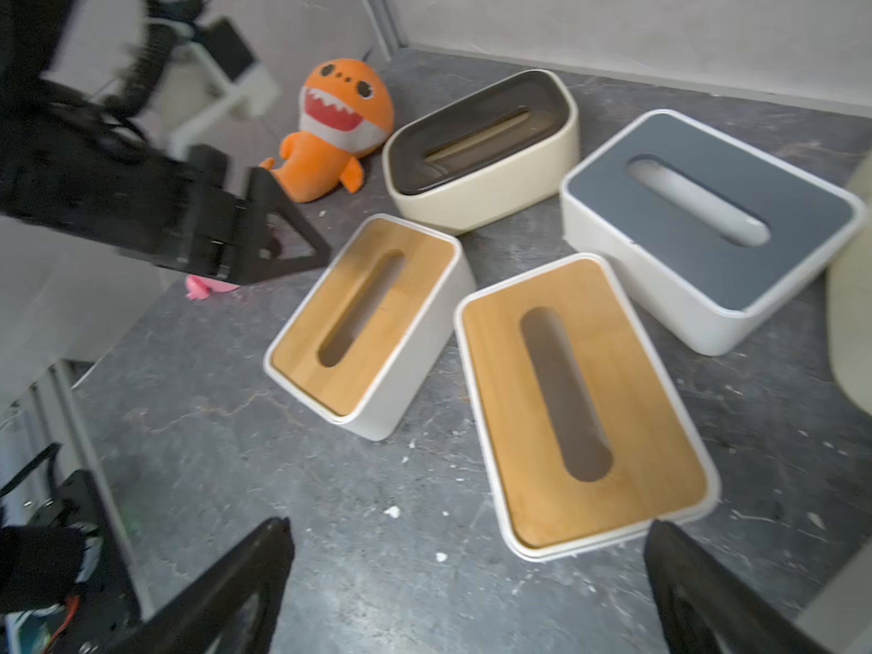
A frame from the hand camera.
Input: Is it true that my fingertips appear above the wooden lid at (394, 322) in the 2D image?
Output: No.
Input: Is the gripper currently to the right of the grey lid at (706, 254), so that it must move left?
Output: No.
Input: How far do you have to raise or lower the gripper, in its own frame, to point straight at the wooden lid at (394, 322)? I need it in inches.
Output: Move 1.9 in down.
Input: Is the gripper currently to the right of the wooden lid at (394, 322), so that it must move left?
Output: Yes.
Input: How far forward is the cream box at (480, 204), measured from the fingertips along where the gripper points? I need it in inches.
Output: 12.6 in in the pointing direction.
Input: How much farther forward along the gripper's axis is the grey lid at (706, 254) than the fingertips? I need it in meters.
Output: 0.191 m ahead.
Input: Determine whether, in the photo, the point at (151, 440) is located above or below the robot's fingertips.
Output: In the photo, the point at (151, 440) is above the robot's fingertips.
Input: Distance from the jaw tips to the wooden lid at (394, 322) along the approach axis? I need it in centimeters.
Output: I'd say 22.1 cm.
